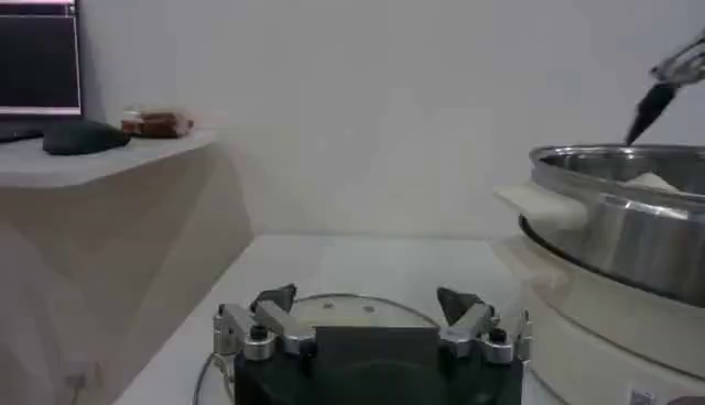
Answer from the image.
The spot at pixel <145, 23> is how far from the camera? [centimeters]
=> Approx. 66.7 centimeters
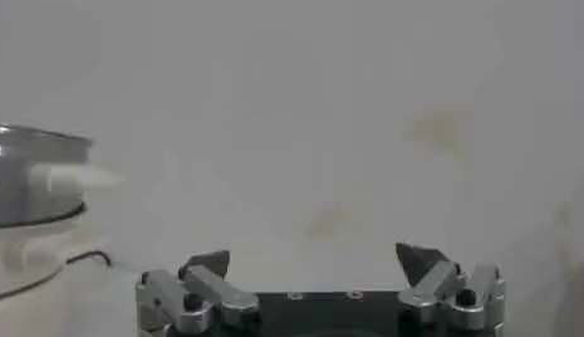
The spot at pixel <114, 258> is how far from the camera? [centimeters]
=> Approx. 72.0 centimeters
